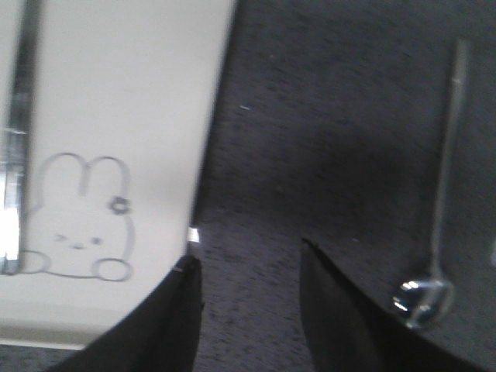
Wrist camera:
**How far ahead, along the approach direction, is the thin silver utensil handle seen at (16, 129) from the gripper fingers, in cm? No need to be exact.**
11 cm

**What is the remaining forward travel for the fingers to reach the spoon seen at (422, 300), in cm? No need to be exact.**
10 cm

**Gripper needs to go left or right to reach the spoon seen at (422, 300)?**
Right

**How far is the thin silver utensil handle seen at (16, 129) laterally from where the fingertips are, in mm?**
128 mm to the left

